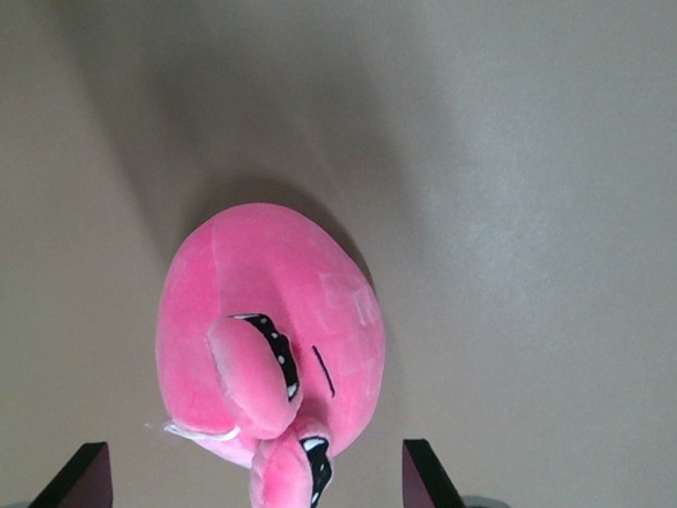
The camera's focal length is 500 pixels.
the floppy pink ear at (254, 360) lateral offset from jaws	5 millimetres left
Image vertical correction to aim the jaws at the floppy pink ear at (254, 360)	up
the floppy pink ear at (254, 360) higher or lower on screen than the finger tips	higher
